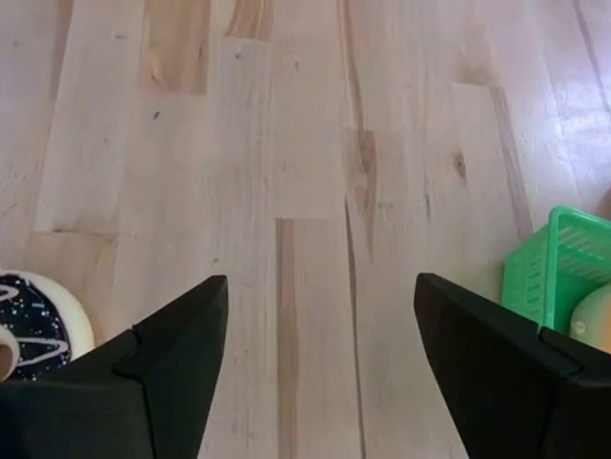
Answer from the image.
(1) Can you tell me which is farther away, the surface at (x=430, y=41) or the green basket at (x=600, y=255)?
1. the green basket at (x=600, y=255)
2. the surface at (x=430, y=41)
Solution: 2
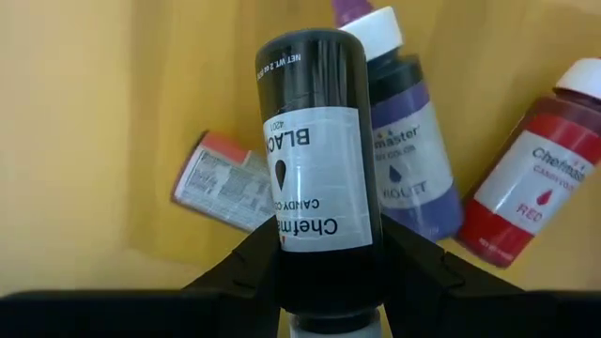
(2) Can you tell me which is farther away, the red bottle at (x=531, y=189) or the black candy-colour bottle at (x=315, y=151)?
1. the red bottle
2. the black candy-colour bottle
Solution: 1
